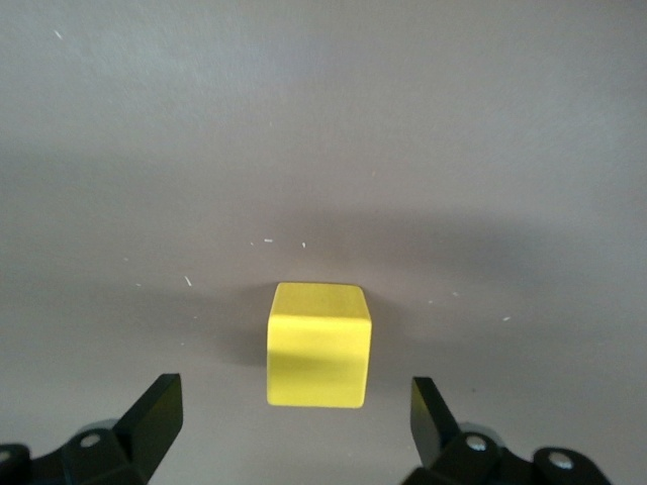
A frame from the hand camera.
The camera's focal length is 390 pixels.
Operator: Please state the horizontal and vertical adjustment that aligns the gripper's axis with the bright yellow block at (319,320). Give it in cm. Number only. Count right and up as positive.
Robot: +0.8, +1.9
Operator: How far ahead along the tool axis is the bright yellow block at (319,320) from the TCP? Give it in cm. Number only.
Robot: 3.0
